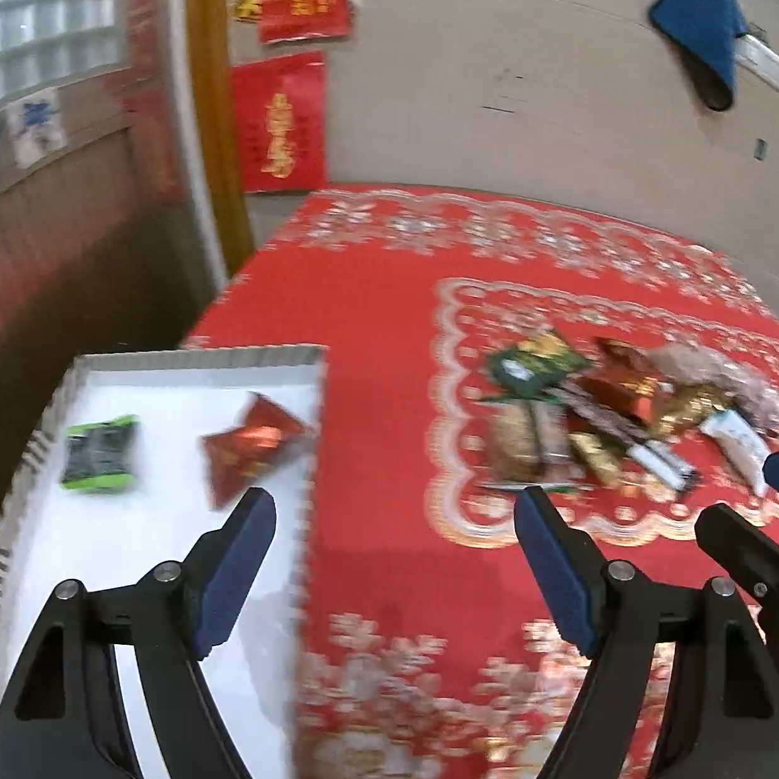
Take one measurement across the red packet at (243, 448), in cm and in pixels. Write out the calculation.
True span ≈ 3.4 cm
Endpoints: (227, 429), (265, 473)
Span in pixels = √((265 − 227)² + (473 − 429)²) = 58 px
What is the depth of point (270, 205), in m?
0.673
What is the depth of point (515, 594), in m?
0.187
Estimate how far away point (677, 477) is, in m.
0.181
